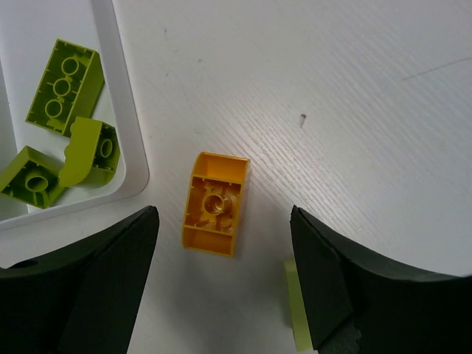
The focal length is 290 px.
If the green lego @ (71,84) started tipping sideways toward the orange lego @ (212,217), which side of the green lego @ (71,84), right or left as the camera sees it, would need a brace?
right
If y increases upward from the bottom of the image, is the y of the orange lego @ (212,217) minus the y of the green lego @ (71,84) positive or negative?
negative
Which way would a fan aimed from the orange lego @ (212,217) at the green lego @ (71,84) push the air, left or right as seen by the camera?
left
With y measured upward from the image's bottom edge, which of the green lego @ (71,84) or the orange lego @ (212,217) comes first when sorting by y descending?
the green lego
